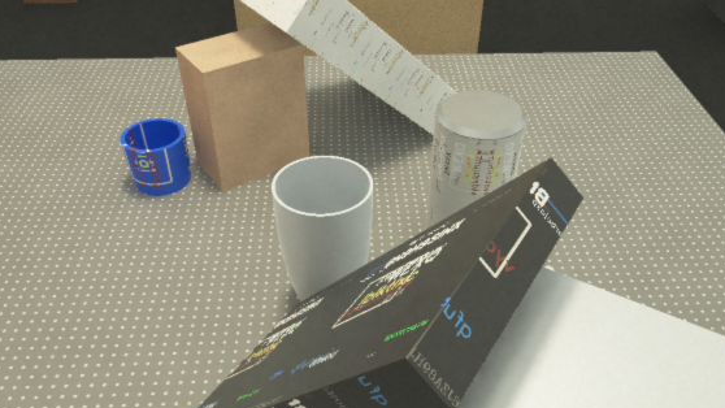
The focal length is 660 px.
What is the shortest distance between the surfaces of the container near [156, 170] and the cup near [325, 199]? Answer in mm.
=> 154 mm
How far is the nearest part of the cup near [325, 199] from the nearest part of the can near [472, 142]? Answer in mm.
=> 63 mm
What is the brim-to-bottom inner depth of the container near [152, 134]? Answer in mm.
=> 46 mm
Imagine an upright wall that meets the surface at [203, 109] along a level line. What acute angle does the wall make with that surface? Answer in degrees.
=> 1 degree
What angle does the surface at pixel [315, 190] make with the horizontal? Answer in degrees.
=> 88 degrees
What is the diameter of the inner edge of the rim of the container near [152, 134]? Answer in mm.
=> 48 mm
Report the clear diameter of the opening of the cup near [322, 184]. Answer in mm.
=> 64 mm
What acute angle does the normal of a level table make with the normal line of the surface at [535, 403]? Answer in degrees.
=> 0 degrees
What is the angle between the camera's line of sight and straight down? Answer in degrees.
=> 52 degrees
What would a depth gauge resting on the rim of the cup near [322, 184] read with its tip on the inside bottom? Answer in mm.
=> 98 mm
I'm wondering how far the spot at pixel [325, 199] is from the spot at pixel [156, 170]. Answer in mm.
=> 179 mm
